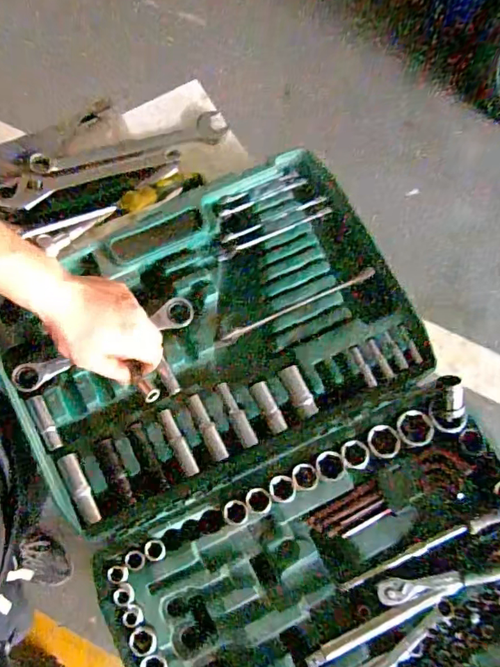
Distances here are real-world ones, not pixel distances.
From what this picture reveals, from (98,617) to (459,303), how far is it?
145.2 centimetres

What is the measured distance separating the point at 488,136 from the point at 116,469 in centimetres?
159.0

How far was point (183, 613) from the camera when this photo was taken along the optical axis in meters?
0.42

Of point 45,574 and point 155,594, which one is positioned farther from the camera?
point 45,574

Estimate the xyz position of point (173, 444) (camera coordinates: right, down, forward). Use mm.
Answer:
(-88, 122, 482)

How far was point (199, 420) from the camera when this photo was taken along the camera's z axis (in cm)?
49.6

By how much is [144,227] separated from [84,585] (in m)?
0.97

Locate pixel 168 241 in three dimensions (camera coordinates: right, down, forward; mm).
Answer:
(-103, -98, 553)

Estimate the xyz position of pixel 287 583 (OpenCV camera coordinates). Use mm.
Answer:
(32, 255, 457)

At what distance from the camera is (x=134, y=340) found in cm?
42.9

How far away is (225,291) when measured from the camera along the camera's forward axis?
558mm

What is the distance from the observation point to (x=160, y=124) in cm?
63.6

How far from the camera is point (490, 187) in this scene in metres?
1.69

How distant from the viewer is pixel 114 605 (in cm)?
39.5

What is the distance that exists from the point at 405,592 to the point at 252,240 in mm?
410

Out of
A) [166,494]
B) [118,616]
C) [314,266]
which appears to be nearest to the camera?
[118,616]

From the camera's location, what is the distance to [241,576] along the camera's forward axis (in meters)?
0.45

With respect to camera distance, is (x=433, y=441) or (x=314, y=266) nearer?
(x=433, y=441)

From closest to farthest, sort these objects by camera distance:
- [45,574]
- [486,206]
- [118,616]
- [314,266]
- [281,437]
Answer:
[118,616] < [281,437] < [314,266] < [45,574] < [486,206]

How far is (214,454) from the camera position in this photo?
48.4cm

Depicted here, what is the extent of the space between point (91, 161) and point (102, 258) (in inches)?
6.03

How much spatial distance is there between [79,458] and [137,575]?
133 millimetres

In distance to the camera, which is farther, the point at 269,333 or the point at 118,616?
the point at 269,333
